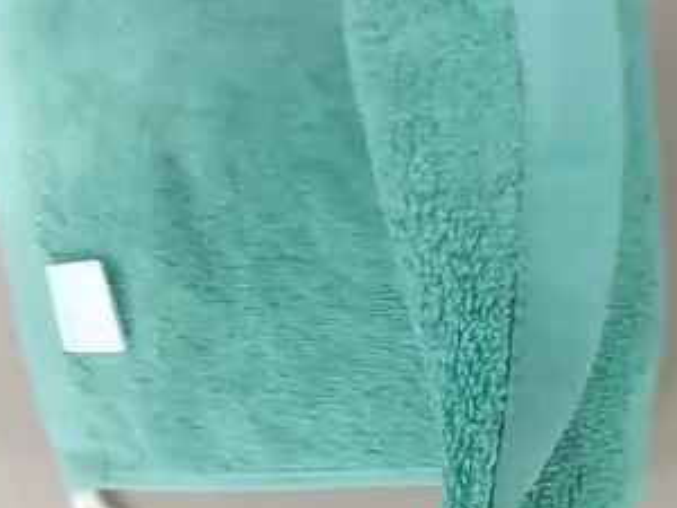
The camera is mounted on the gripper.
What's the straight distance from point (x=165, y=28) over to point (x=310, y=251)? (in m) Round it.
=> 0.08 m
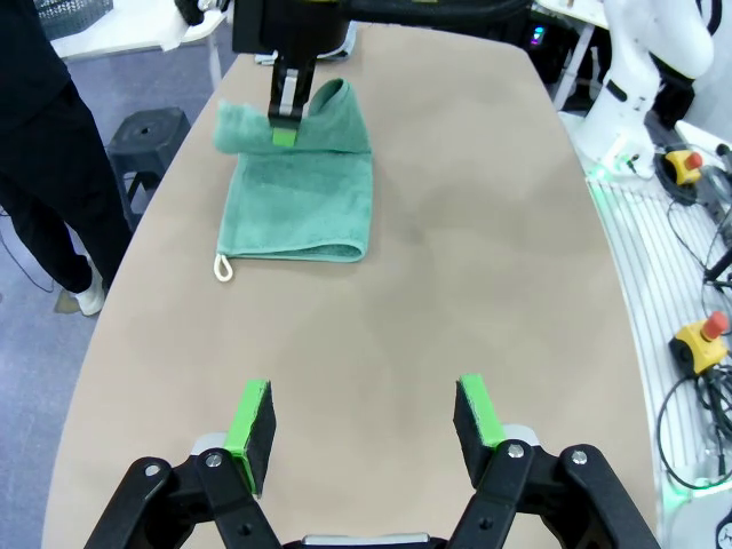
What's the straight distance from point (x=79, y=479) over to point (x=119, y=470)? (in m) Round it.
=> 0.05 m
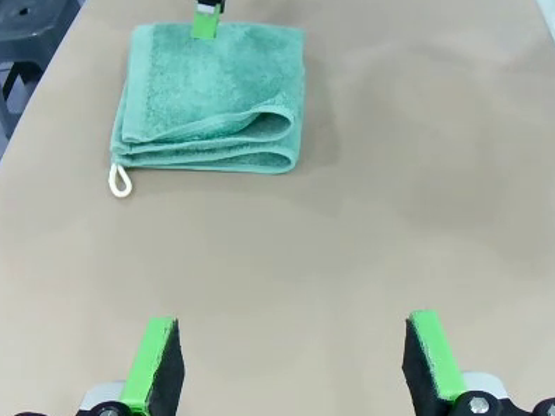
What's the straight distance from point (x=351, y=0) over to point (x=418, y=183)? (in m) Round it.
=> 0.27 m
